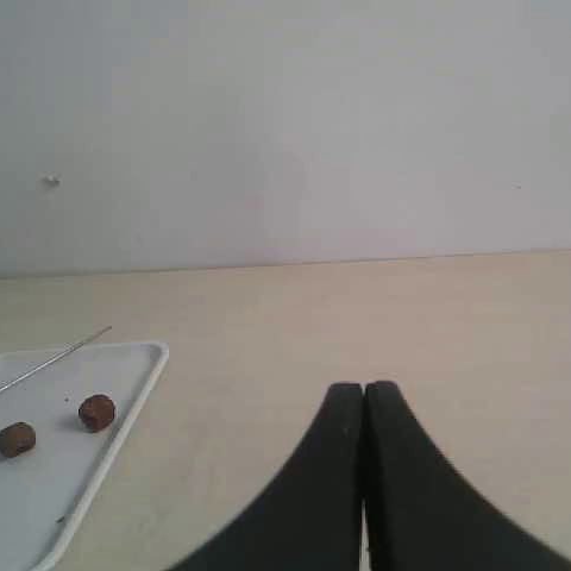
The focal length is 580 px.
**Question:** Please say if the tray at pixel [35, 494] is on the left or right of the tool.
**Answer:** left

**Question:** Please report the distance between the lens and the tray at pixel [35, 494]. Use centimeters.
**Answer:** roughly 39.5 centimeters

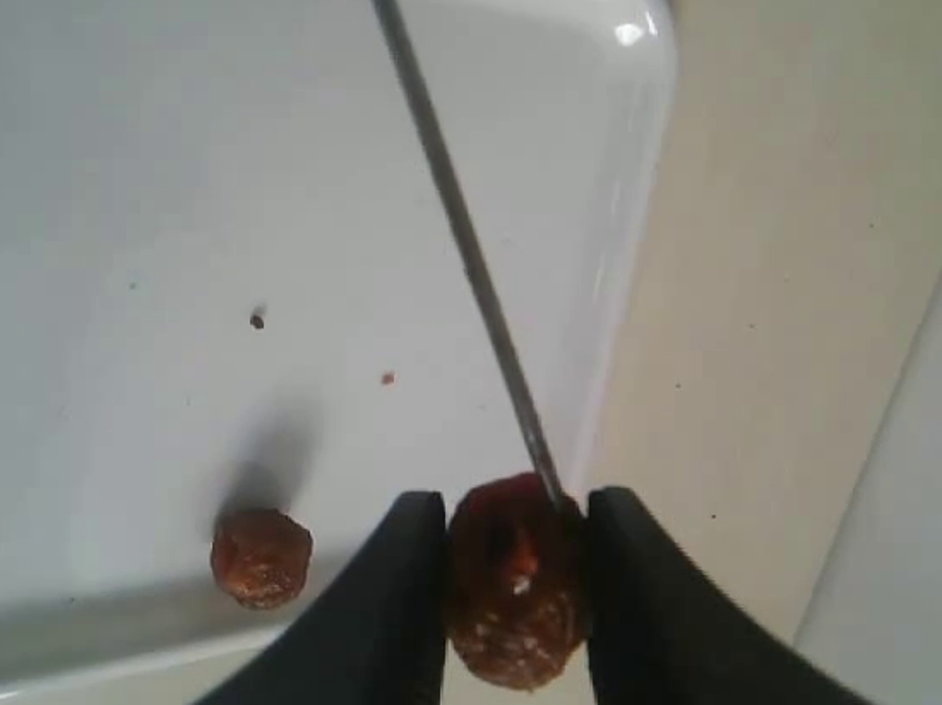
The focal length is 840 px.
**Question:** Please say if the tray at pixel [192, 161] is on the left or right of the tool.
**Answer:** left

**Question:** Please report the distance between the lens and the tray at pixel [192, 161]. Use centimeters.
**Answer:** roughly 18.9 centimeters

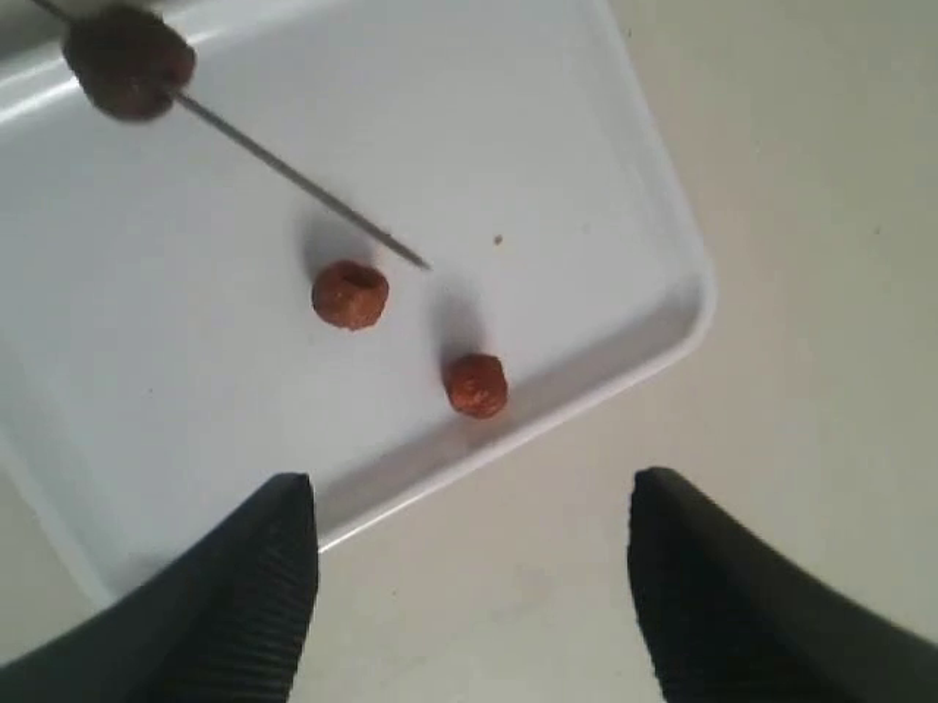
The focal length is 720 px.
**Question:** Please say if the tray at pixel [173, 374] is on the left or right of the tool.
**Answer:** left

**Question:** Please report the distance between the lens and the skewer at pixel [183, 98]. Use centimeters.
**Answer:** roughly 24.2 centimeters

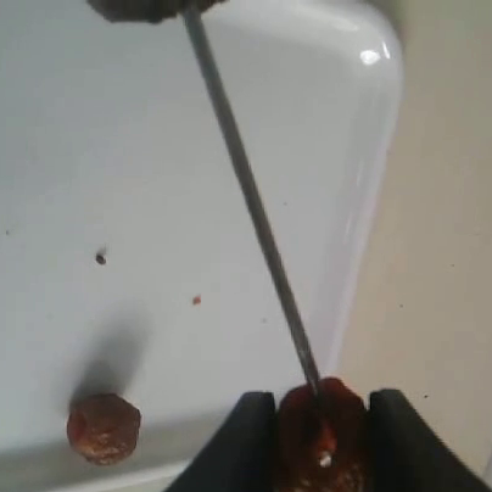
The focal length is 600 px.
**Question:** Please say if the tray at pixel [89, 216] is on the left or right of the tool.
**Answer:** left

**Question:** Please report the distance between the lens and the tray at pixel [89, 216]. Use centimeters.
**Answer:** roughly 19.7 centimeters

